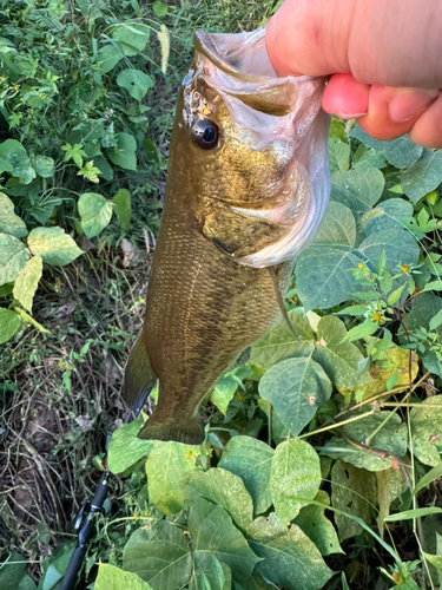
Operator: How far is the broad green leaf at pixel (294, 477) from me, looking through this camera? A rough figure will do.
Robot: approximately 0.61 m
